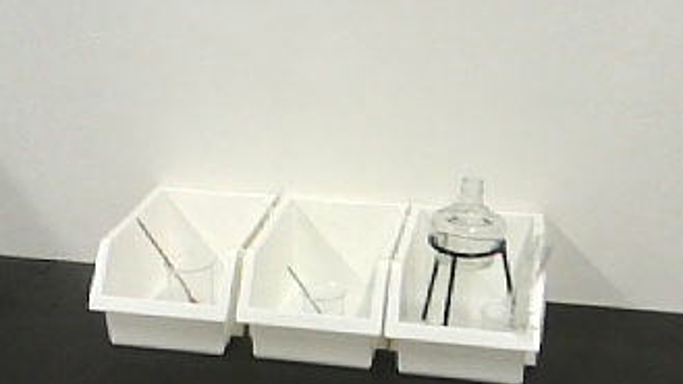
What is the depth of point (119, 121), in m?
1.231
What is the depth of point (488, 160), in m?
1.153
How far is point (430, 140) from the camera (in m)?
1.164
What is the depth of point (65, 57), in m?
1.214
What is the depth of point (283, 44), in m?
1.154
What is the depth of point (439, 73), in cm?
112.8
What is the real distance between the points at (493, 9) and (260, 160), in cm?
31.9
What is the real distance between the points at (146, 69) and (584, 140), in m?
0.509
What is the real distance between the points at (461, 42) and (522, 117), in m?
0.107
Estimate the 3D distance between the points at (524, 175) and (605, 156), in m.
0.089
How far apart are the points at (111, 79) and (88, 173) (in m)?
0.121
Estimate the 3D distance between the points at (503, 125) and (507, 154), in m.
0.033
